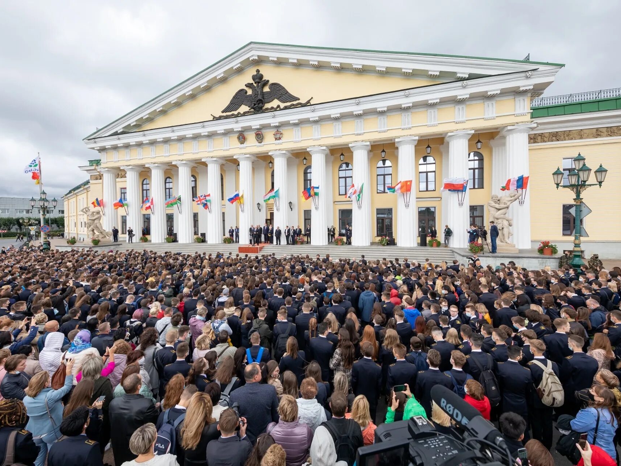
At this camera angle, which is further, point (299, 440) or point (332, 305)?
point (332, 305)

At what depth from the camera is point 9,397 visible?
12.0 feet

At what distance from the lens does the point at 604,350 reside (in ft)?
14.9

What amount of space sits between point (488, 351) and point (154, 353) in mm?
5227

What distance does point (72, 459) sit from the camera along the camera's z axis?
8.77ft

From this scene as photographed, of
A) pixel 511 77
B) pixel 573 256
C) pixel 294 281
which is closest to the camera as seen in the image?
pixel 294 281

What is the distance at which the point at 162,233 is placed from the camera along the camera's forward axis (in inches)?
1175

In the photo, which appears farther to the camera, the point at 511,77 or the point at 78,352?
the point at 511,77

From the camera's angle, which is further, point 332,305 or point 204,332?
point 332,305

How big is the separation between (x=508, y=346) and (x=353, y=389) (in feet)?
7.75

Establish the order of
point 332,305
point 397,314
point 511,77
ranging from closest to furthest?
point 397,314
point 332,305
point 511,77

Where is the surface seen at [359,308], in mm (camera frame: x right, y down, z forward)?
(1283, 1981, 8191)

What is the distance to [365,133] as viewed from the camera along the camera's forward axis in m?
23.4

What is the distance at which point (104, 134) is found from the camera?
1213 inches

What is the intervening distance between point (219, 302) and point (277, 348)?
2.37 metres

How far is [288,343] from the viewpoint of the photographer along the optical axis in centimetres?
469

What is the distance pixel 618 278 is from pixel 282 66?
2501 cm

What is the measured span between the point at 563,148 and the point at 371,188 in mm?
13388

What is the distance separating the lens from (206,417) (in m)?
2.97

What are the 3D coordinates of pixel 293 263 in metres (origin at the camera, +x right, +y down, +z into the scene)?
(-0.75, 1.28, 13.01)

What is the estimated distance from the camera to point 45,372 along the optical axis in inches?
133

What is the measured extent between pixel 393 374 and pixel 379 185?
23.1 meters

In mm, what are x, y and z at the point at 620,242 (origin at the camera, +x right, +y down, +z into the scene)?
(20203, 630, 20822)
